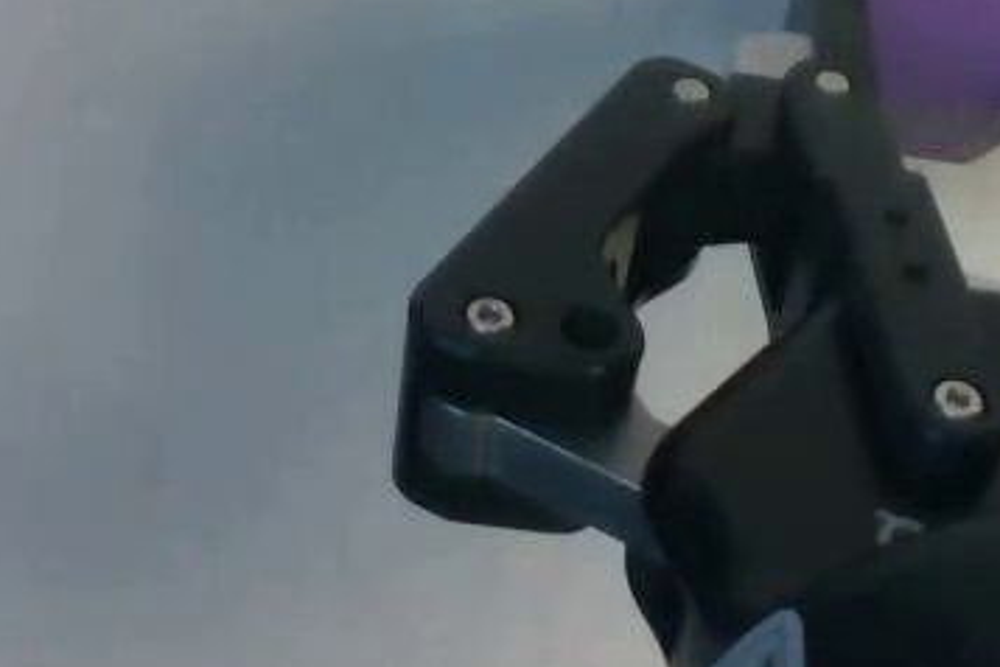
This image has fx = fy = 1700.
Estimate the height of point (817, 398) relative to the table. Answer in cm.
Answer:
13.9 centimeters.
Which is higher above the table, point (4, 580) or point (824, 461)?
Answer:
Point (824, 461).
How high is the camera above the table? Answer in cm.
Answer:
25.0 centimeters.
